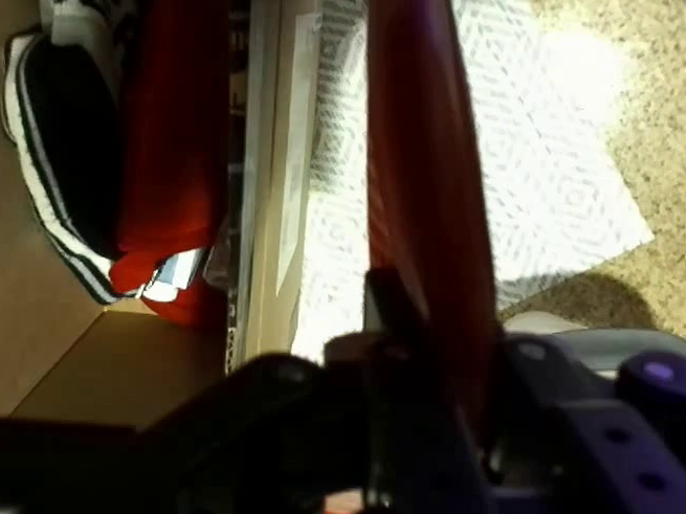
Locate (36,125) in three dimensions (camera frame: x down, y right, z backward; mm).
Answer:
(-68, -159, -386)

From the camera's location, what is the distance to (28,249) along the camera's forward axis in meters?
0.48

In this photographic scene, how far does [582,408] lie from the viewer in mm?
108

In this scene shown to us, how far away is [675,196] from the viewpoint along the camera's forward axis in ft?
1.93

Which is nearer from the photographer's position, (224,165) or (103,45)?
(103,45)

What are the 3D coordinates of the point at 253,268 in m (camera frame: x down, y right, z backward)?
(0.005, -0.037, -0.311)

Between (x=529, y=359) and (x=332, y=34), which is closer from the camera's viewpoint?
(x=529, y=359)

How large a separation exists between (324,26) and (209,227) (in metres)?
0.21

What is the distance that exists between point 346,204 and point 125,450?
51.2 centimetres

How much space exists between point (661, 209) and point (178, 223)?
369 mm

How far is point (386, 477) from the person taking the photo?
0.09m

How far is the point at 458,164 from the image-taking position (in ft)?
0.45

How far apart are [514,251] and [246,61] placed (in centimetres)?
39.4

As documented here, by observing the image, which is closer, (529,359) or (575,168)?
(529,359)

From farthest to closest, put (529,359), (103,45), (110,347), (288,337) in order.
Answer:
(110,347)
(288,337)
(103,45)
(529,359)

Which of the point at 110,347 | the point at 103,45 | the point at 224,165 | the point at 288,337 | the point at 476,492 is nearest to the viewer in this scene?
the point at 476,492

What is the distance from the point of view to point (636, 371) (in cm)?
12.7

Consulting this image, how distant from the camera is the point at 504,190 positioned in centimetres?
59.3

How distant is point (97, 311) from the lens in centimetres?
61.9

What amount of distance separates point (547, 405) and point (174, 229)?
33.4cm

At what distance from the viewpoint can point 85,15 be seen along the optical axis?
38.0 cm

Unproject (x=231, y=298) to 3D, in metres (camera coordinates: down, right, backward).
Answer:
(0.017, -0.044, -0.301)

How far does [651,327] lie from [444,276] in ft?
1.76
